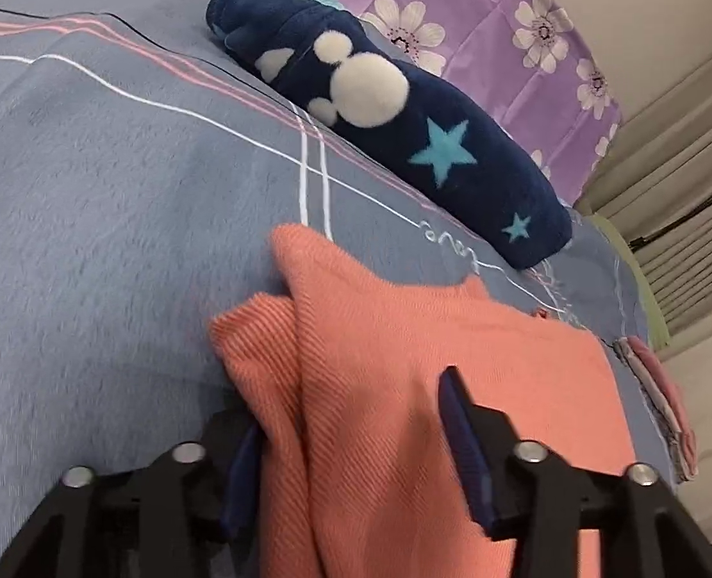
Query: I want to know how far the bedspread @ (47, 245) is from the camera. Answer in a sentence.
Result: I'd estimate 8.3cm.
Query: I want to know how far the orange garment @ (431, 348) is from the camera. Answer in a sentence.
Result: I'd estimate 14.7cm.
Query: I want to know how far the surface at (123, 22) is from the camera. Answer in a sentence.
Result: I'd estimate 16.2cm.
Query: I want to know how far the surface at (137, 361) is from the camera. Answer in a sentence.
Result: I'd estimate 8.8cm.
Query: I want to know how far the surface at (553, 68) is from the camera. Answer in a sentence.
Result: I'd estimate 93.9cm.
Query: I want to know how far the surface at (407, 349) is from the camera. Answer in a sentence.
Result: I'd estimate 13.6cm.
